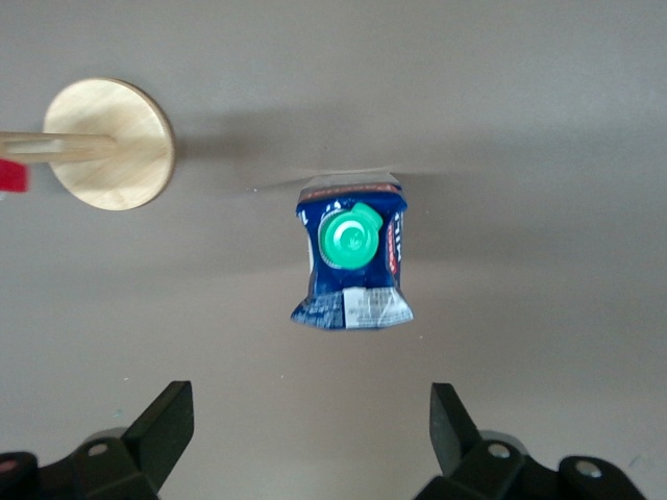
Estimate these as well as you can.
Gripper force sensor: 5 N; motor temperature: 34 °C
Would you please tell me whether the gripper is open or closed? The gripper is open, with its two fingers spread apart.
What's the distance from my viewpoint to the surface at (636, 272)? 16.4 in
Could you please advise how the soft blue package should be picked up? Gently, without squeezing it hard
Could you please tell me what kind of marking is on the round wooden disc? Natural wood grain
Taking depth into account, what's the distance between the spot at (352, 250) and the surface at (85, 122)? 12.6 in
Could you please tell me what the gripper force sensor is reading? 5 N
